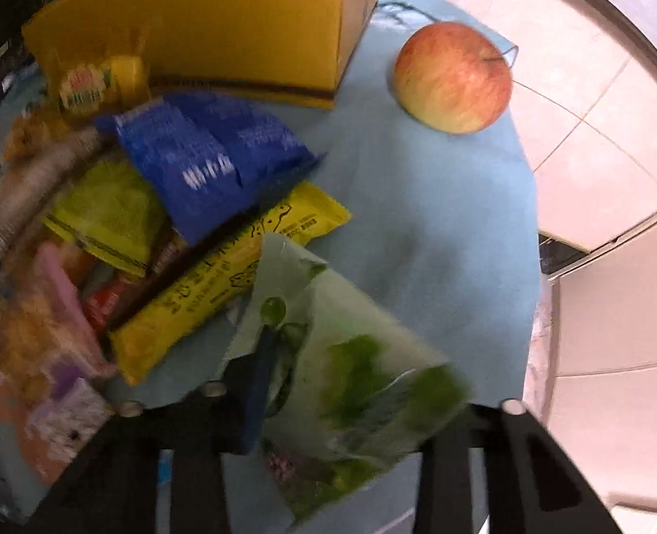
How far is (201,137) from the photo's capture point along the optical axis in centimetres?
11.8

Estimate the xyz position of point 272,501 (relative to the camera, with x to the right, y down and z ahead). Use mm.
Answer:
(-24, 106, 99)

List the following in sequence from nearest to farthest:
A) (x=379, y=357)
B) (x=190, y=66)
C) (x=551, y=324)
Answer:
(x=379, y=357)
(x=190, y=66)
(x=551, y=324)

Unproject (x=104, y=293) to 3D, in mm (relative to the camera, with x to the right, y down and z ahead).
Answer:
(-106, 13, 108)

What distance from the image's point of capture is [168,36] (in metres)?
0.103

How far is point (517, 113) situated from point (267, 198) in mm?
492

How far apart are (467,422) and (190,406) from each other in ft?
0.241

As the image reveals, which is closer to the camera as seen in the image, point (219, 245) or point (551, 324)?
point (219, 245)

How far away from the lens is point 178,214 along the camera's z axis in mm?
105

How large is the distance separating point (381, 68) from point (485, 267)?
161 millimetres

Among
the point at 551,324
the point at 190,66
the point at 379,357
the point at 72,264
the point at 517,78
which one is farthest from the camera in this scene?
the point at 551,324

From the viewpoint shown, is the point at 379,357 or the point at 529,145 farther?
the point at 529,145

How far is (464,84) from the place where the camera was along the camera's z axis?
11.5 centimetres

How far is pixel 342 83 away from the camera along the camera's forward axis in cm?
17.2

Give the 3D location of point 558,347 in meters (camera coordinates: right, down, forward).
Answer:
(0.859, 0.306, 0.813)

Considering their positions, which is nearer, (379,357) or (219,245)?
(379,357)

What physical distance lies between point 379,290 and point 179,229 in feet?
0.293

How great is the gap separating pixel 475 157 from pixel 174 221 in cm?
16.8

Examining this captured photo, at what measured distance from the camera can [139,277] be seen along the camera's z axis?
4.28 inches

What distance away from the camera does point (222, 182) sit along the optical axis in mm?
116

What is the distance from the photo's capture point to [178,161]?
0.108m

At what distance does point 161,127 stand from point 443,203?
0.149 meters

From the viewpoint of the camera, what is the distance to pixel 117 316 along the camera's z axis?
0.104m
